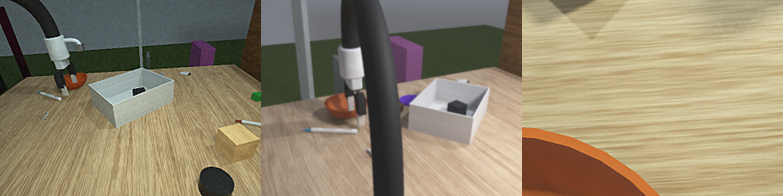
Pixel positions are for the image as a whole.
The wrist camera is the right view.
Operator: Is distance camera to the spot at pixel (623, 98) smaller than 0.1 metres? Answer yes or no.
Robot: No.
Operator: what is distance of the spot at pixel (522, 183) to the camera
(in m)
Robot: ~0.164 metres.
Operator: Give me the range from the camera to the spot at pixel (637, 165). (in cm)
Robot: ~16.7 centimetres.
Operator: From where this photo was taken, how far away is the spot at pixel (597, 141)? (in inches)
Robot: ~6.5 inches.
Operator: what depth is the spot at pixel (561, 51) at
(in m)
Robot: ~0.162 metres.
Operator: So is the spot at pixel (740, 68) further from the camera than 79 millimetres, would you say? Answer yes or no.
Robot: Yes.
